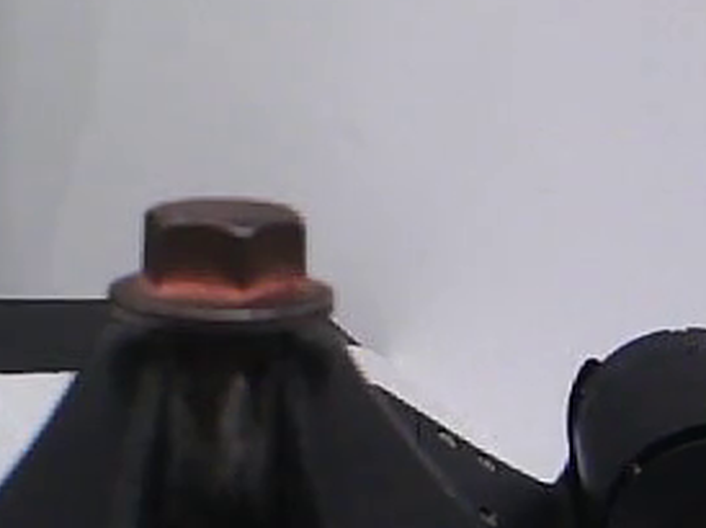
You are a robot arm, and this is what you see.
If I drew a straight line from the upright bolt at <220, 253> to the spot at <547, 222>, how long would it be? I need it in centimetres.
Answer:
Straight line: 75.4 centimetres.
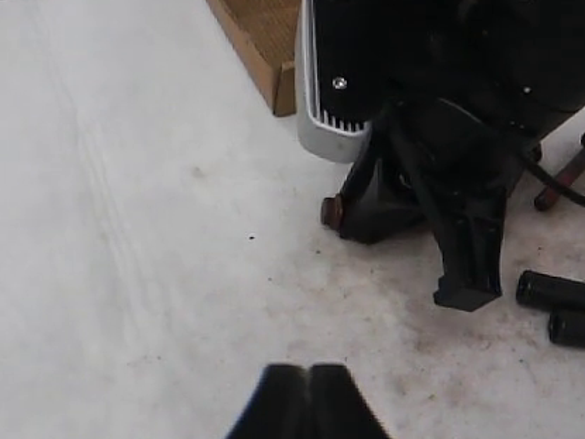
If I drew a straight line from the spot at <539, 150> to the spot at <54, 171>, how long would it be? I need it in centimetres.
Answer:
Straight line: 27.8 centimetres.
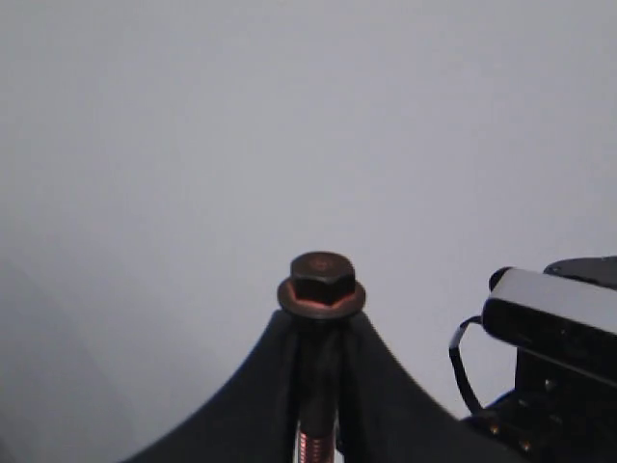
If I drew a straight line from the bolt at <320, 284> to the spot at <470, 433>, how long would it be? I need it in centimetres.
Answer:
Straight line: 3.9 centimetres.
